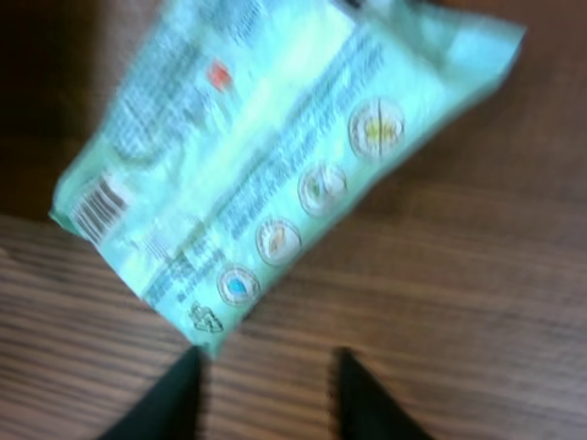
Query: Tell me how far into the scene pixel [184, 111] sits, measured from the camera. Give it in meters. Round it. Tell me briefly.
Result: Depth: 0.11m.
Query: Which one's nearer, pixel [308, 274] or pixel [574, 185]? Tell me briefly.
Result: Pixel [574, 185] is nearer the lens.
Query: If I drew a straight line from pixel [574, 185] to pixel [184, 111], how long would it be? Give it in meters. Round it. Tell me briefly.
Result: Somewhere around 0.11m.
Query: What's the range from the camera to pixel [541, 358]? Give it in meters. Round it. Tell me briefly.
Result: Estimated at 0.13m.
Query: Tell me the distance from the camera to pixel [131, 94]. Give it in meters. Round it. Tell me briefly.
Result: 0.11m from the camera.
Query: what depth is pixel [521, 143] at
Give it in meters. Round it. Tell me briefly.
Result: About 0.12m.
